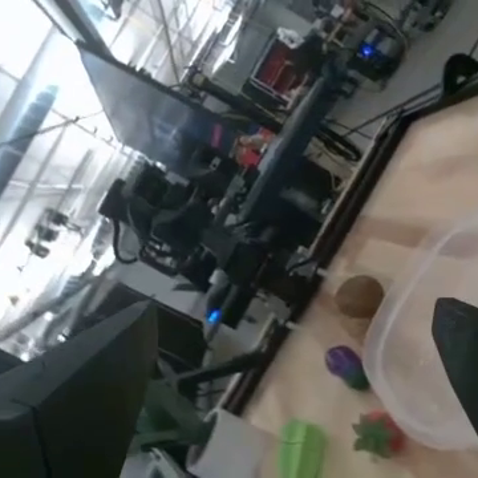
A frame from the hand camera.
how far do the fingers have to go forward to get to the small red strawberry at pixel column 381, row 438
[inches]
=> Depth-wise, along the approach, the small red strawberry at pixel column 381, row 438 lies in front of the fingers by 6.9 inches.
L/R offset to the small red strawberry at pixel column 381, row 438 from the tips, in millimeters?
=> The left/right displacement of the small red strawberry at pixel column 381, row 438 relative to the tool tip is 91 millimeters right.
